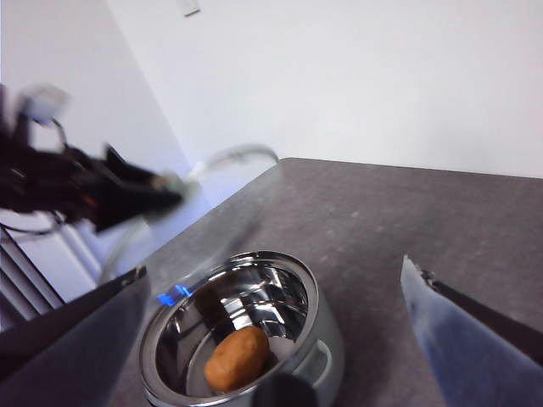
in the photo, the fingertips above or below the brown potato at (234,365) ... above
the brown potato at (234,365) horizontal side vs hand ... left
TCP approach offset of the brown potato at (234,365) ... 24.1 cm
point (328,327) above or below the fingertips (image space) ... below
